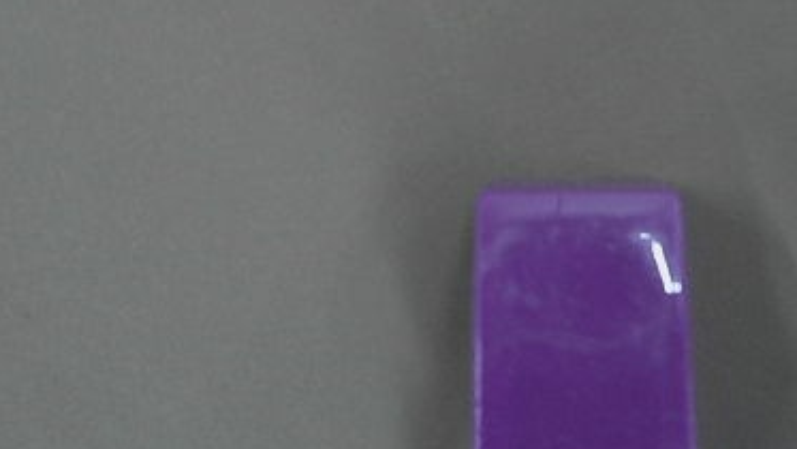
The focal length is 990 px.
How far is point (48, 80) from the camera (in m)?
0.171
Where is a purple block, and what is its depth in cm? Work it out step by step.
Location: (584, 428)
Opposite edges: (475, 406), (691, 406)
Size in pixels = 691 - 475 = 216 px
Physical size ≈ 3.1 cm
Distance from the camera = focal length * physical size / size in pixels = 990 * 3.1 / 216 = 14.2 cm
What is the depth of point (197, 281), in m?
0.171
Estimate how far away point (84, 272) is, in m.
0.172
